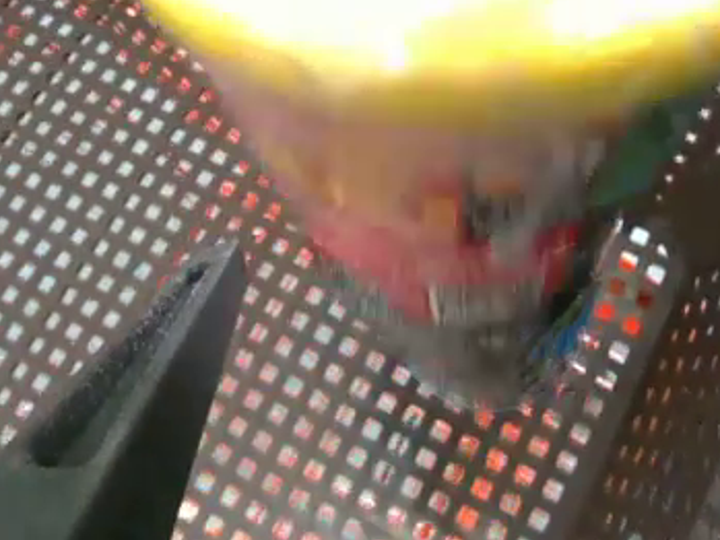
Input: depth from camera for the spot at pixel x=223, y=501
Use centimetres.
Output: 28.1cm.
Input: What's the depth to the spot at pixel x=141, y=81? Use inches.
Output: 13.8in.
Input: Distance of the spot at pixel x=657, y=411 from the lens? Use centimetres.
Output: 22.3cm.
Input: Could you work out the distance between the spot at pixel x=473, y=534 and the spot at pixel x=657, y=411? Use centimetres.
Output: 8.8cm.
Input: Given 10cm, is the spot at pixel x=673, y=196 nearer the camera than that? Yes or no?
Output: No.
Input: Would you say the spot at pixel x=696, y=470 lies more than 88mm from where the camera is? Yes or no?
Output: Yes.
